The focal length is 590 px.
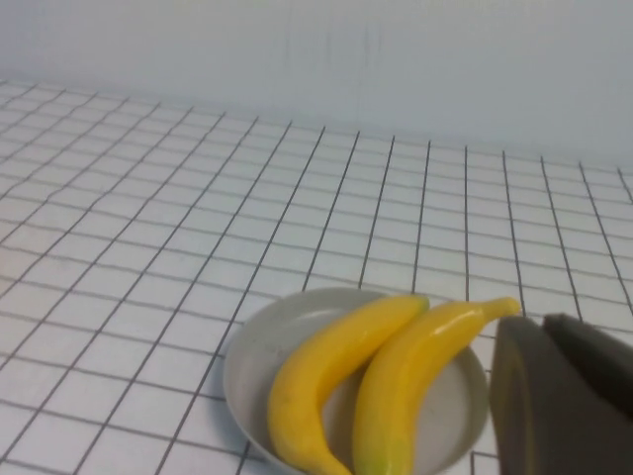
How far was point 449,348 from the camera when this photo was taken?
41.3cm

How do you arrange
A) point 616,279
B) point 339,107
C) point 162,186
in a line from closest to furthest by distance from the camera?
1. point 616,279
2. point 162,186
3. point 339,107

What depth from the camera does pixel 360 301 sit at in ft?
1.61

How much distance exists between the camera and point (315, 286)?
0.52 meters

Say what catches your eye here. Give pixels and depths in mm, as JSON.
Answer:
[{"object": "grey plate", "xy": [253, 361], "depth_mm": 436}]

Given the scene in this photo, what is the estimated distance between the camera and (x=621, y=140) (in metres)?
0.75

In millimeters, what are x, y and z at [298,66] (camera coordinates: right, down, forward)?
(-13, -230, 773)

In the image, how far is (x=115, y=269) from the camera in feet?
1.72

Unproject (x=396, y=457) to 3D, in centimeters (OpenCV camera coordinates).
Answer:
(4.8, 11.7, 32.8)

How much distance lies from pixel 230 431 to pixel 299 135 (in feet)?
1.59

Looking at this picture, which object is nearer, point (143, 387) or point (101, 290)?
point (143, 387)

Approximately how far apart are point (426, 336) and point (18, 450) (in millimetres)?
270

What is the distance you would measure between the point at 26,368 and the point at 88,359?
1.62 inches

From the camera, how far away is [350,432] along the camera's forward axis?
0.39m

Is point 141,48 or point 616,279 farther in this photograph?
point 141,48

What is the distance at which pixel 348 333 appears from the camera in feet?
1.36

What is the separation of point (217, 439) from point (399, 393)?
0.12 m

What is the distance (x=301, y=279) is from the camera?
52.8cm
